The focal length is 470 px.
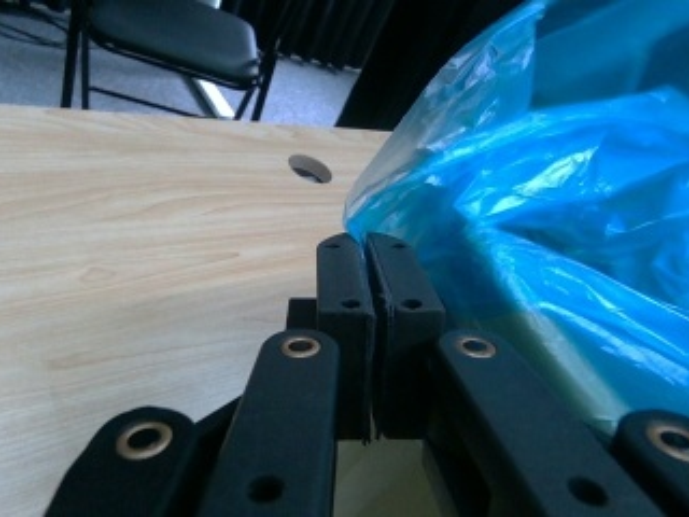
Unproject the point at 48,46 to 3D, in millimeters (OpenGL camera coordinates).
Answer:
(-1037, 744, -1565)

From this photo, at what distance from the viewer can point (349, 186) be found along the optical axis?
0.504m

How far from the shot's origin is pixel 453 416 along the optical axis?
0.216 feet

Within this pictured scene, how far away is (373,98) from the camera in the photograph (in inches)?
59.75

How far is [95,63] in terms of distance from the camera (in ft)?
5.249

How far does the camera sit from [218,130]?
0.470 meters

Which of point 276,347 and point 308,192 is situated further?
point 308,192

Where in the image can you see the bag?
(591, 216)

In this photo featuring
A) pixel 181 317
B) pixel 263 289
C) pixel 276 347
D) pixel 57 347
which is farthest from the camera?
pixel 263 289

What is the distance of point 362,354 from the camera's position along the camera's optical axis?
0.080 meters

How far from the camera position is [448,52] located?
1432 mm

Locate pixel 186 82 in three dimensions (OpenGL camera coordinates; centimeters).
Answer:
(-62.1, 68.7, -179.1)

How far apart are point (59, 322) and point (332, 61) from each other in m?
2.544

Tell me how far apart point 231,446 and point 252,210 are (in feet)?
1.182

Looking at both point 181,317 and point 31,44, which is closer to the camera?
point 181,317

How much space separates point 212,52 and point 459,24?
0.762 m

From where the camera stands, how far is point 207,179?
403 millimetres

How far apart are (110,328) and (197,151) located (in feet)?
0.706
